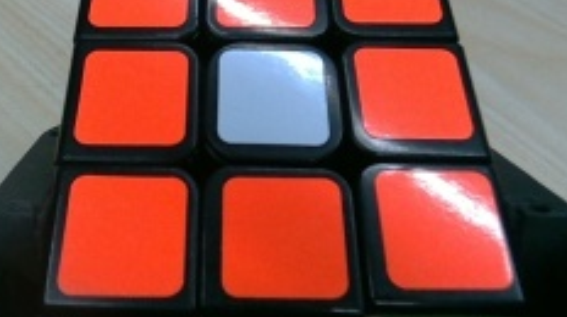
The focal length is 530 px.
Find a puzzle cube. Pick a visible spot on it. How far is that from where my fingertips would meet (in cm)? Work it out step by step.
Where the fingertips would meet: pixel (248, 150), depth ≈ 11.2 cm
Puzzle cube: pixel (274, 125), depth ≈ 6.9 cm
Ahead = object depth - fingertip depth = 6.9 - 11.2 = -4.3 cm
Right of the fingertips ≈ 0.0 cm
Down from the fingertips ≈ -0.6 cm
Total distance = sqrt(ahead^2 + right^2 + down^2) = sqrt((-4.3)^2 + 0.0^2 + (-0.6)^2) = 4.3 cm
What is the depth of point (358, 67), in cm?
7.3
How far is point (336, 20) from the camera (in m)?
0.077
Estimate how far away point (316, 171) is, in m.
0.065
